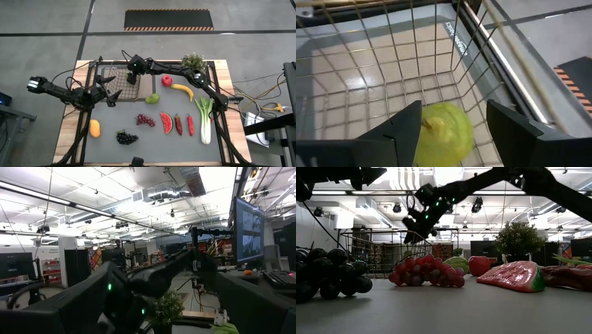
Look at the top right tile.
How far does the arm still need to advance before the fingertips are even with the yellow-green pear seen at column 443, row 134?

Roughly 2.3cm.

